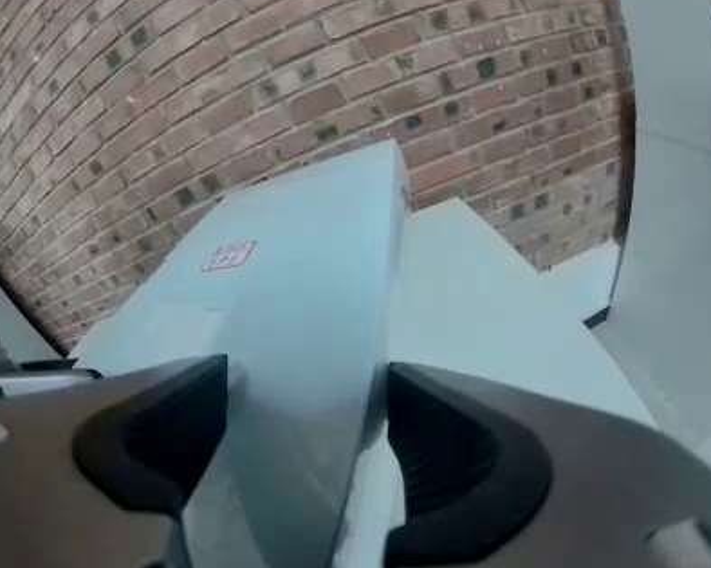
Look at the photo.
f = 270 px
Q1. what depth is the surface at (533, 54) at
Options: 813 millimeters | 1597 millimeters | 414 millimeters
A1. 414 millimeters

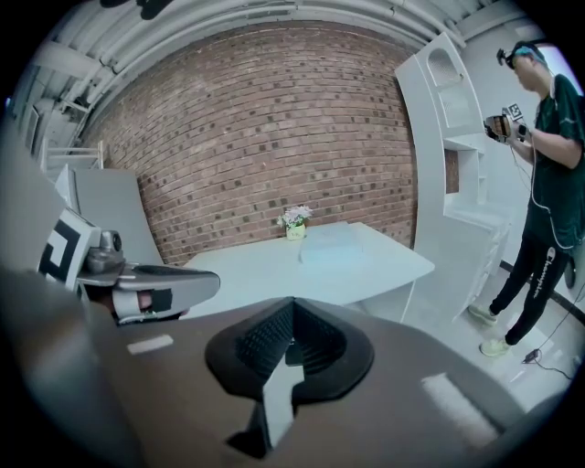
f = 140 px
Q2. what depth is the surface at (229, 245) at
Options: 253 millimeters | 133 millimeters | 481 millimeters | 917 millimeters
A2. 917 millimeters

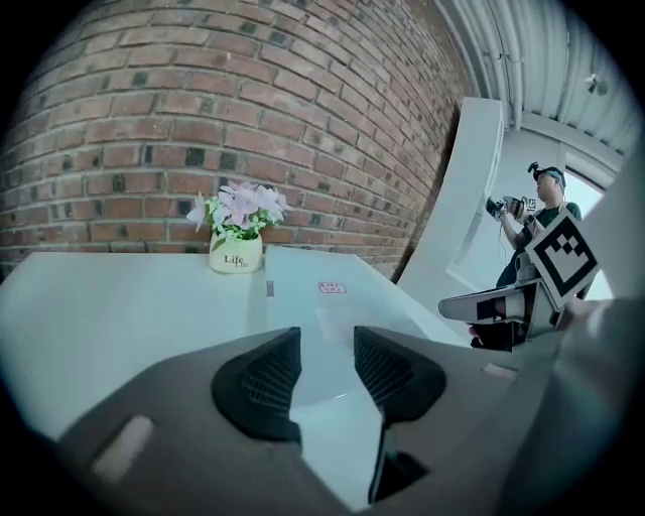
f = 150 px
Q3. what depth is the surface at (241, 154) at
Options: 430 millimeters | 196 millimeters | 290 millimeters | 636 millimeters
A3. 290 millimeters

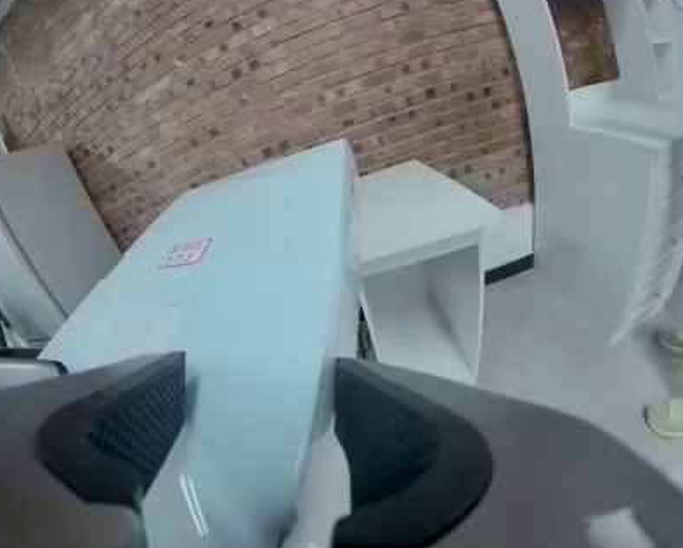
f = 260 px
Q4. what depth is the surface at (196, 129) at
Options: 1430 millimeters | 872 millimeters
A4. 872 millimeters

